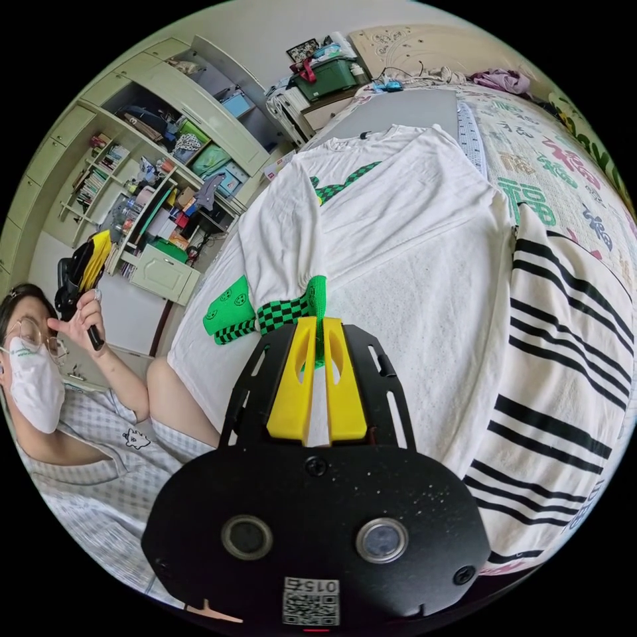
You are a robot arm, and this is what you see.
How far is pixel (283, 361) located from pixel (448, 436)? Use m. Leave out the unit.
0.161
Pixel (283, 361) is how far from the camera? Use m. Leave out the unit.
0.086
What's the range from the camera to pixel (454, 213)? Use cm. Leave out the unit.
18.6
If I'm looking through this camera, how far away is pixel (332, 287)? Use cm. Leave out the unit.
23.9
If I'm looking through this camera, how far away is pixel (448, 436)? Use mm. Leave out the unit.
124
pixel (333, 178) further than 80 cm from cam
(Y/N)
N.
